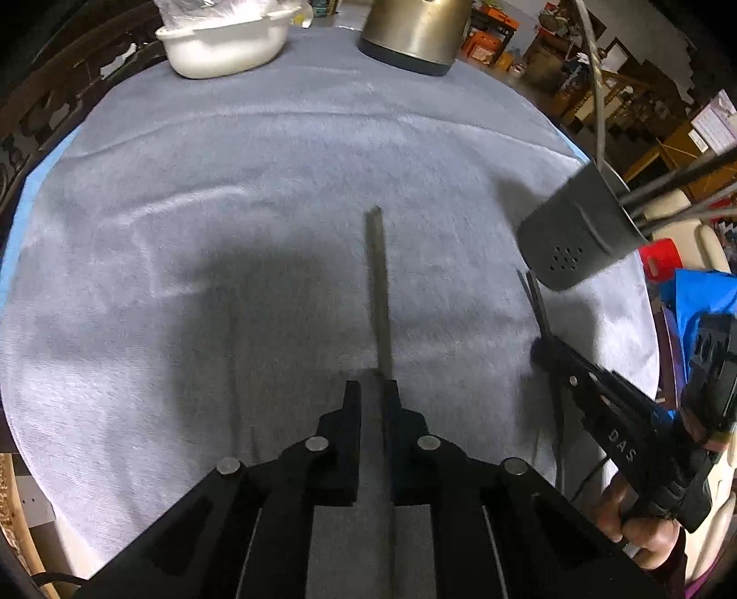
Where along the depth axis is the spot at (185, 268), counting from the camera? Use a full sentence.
The range from the camera to the spot at (185, 268) is 136 millimetres.
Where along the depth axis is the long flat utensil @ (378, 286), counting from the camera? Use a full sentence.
The range from the camera to the long flat utensil @ (378, 286) is 161 millimetres.
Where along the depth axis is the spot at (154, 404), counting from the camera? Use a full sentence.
The range from the camera to the spot at (154, 404) is 110 millimetres.
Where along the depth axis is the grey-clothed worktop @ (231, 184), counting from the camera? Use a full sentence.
The range from the camera to the grey-clothed worktop @ (231, 184) is 161 millimetres.
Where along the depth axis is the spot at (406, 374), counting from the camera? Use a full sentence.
The range from the camera to the spot at (406, 374) is 148 millimetres.
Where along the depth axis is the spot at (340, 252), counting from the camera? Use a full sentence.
The range from the camera to the spot at (340, 252) is 163 millimetres.
